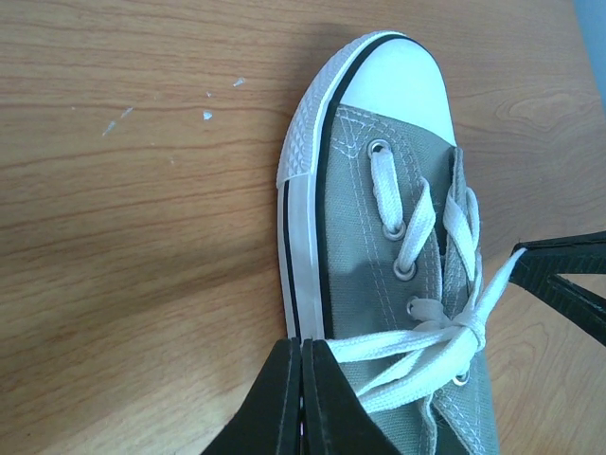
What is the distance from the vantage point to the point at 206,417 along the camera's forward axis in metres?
0.131

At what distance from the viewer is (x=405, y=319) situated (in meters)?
0.146

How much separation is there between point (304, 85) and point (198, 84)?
57 millimetres

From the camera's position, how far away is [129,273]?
125 millimetres

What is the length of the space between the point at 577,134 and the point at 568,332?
238mm

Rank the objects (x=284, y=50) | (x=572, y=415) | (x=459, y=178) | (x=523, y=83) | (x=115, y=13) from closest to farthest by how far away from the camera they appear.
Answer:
(x=115, y=13), (x=459, y=178), (x=284, y=50), (x=572, y=415), (x=523, y=83)

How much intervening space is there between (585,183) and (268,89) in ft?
1.336

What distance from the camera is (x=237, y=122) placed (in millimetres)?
159

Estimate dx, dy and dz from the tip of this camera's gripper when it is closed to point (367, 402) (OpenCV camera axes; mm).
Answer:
(19, 16, 13)

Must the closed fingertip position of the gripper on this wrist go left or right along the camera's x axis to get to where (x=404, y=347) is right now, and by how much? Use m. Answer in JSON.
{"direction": "right", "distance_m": 0.032}

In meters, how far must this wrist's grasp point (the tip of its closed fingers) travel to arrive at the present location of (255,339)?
0.056

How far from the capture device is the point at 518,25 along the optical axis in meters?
0.373

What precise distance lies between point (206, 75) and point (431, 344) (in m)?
0.135

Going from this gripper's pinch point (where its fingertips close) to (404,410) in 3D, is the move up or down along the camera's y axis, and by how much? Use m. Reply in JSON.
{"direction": "down", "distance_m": 0.026}

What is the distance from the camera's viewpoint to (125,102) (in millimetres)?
133

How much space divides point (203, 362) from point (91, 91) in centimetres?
10.3

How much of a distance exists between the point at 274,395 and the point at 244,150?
11.5cm

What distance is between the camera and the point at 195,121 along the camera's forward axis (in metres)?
0.148

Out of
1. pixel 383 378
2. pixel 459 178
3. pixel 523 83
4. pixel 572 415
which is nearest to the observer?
pixel 383 378

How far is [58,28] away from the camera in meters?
0.124

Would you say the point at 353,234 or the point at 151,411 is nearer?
the point at 151,411

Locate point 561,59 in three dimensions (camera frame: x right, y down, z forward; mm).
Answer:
(311, -201, 434)

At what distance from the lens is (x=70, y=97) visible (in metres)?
0.123

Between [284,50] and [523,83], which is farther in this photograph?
[523,83]

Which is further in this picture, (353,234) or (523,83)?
(523,83)

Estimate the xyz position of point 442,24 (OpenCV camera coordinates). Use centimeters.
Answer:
(11.0, -15.7, 28.1)

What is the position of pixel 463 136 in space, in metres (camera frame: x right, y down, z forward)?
(0.120, -0.068, 0.270)
